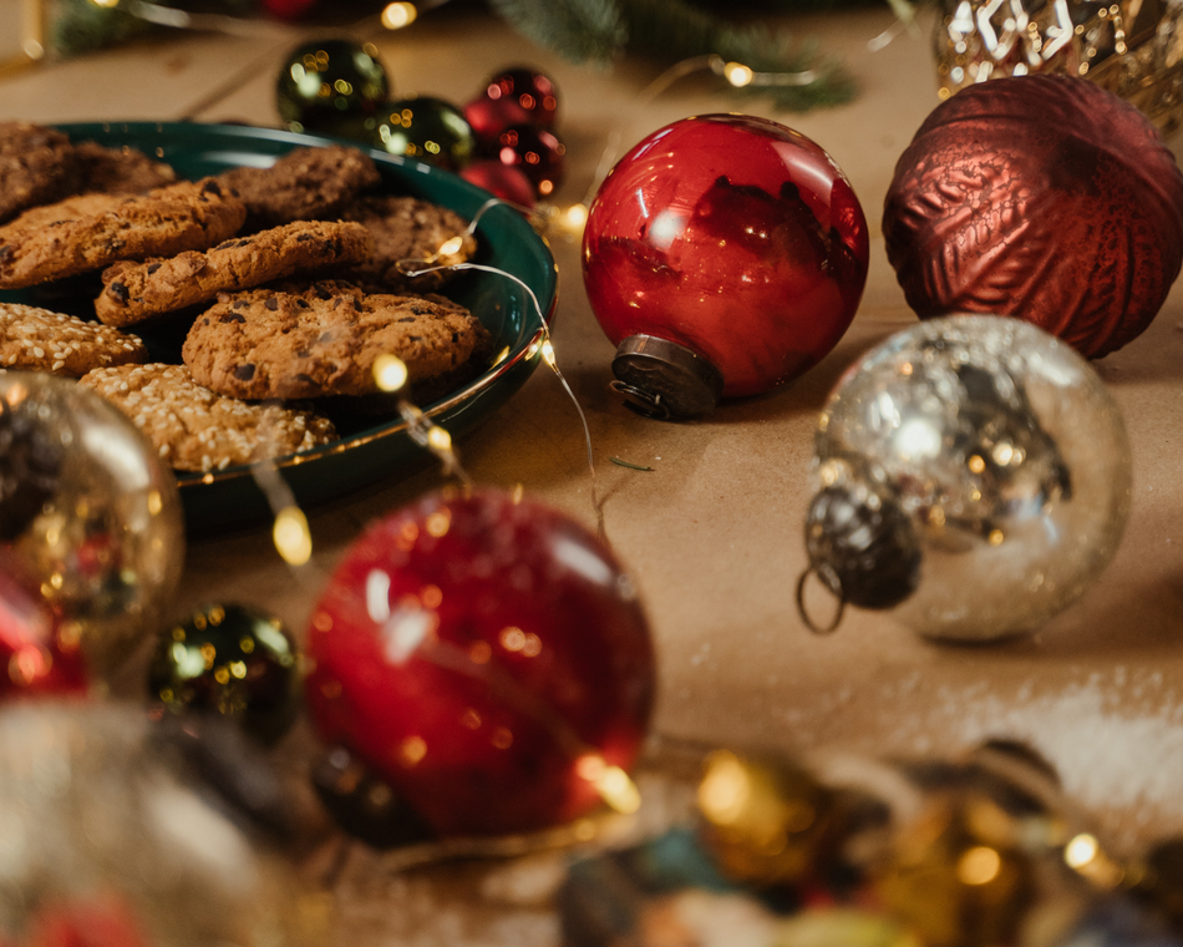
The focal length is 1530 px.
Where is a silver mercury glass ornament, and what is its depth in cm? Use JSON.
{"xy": [966, 480], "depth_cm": 32.5}
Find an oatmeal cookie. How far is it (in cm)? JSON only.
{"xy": [206, 419], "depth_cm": 38.5}
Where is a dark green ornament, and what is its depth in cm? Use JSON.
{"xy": [229, 669], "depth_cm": 31.7}
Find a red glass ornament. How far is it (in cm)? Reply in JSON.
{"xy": [483, 662], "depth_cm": 28.7}
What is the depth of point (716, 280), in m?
0.408
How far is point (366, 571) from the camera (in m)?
0.299
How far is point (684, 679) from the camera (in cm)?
35.8
